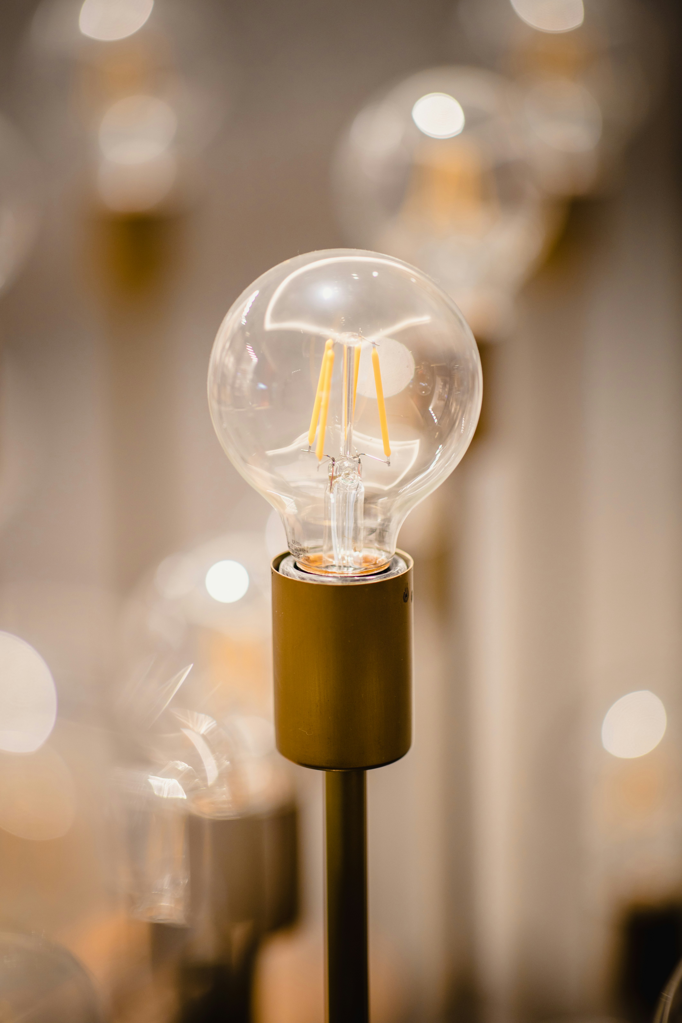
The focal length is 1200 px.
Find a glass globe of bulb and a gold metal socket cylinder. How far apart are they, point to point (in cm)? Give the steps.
Glass globe of bulb: pixel (344, 399), depth ≈ 36.6 cm
Gold metal socket cylinder: pixel (344, 668), depth ≈ 34.1 cm
Difference in the image plane ≈ 7.9 cm
Depth difference = 36.6 − 34.1 = 2.5 cm
Straight-line distance = √(difference in the image plane² + depth difference²) = √(7.9² + 2.5²) = 8.3 cm
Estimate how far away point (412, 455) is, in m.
0.372
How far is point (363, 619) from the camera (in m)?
0.340
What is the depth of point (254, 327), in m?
0.357
